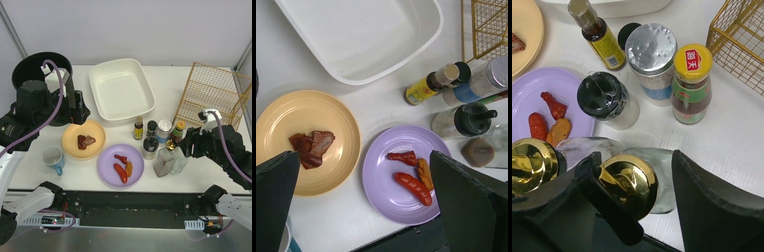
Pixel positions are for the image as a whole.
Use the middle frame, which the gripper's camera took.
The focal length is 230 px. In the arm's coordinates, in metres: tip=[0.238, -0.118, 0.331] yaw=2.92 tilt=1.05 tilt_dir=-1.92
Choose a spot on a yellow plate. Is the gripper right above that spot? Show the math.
Yellow plate: at (276, 116)
Where the gripper would land: (331, 161)
Error right in the picture ~ -0.106 m
Error up in the picture ~ 0.084 m
Picture right, in the arm's axes = (cos(yaw), sin(yaw)) = (cos(2.92), sin(2.92)) = (-0.976, 0.220)
Picture up, in the arm's axes = (-sin(yaw), cos(yaw)) = (-0.220, -0.976)
Move = error right * picture right + error up * picture up = -0.106 * (-0.976, 0.220) + 0.084 * (-0.220, -0.976) = (0.085, -0.105) m
Target = tip + move = (0.238, -0.118) + (0.085, -0.105) = (0.323, -0.223) m
Length of the move = sqrt(0.085**2 + (-0.105)**2) = 0.135 m
Lined up (within 0.02 m)? 0.135 >= 0.02, so no
